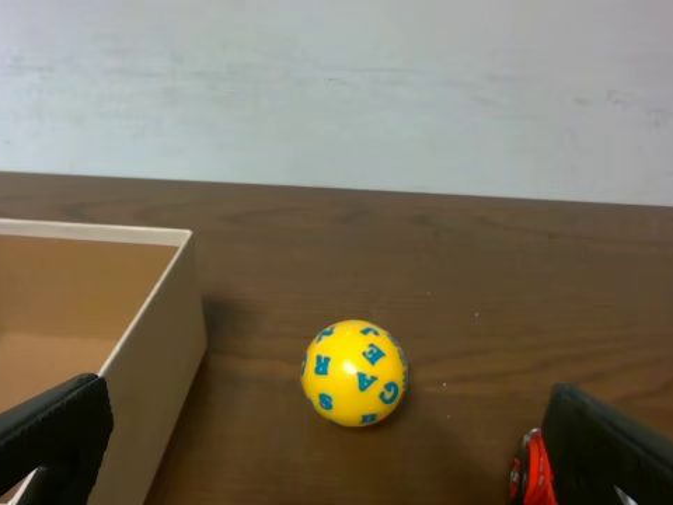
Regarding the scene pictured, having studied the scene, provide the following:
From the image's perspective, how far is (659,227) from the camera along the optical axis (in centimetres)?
56.1

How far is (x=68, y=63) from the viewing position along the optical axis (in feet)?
1.734

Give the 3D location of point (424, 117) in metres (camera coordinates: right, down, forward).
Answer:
(0.106, -0.165, 0.556)

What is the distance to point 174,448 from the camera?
27.1cm

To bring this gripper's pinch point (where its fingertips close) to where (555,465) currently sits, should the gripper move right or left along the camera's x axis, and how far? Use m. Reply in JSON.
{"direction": "right", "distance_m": 0.047}

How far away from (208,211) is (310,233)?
0.431ft

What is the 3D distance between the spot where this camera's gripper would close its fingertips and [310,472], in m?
0.194

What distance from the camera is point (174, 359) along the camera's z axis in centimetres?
26.9

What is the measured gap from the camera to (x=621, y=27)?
19.97 inches

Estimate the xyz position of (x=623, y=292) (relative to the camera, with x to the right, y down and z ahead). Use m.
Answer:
(0.272, 0.038, 0.440)

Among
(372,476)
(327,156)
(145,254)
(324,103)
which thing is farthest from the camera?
(327,156)

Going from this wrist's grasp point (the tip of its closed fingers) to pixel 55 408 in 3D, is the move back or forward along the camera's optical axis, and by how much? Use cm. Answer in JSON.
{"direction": "back", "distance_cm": 1.7}

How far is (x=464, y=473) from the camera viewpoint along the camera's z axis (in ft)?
0.885

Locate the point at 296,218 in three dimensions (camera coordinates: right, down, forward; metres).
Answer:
(-0.047, -0.040, 0.531)

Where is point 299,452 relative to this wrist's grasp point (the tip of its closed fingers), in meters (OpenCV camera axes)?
(-0.019, 0.087, 0.180)

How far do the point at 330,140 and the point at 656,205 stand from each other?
0.444 metres

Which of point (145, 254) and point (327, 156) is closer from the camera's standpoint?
point (145, 254)

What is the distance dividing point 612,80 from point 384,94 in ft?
0.863

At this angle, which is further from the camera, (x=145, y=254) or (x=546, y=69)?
(x=546, y=69)

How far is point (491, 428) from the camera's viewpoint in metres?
0.298

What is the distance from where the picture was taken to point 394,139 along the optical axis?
22.46 inches

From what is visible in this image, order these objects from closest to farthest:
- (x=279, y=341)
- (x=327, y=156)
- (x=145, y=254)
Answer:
(x=145, y=254)
(x=279, y=341)
(x=327, y=156)

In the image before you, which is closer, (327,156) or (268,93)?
(268,93)

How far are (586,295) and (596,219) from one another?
185 millimetres

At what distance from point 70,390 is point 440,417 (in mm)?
263

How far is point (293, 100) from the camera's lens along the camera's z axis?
21.39 inches

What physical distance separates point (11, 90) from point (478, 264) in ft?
1.955
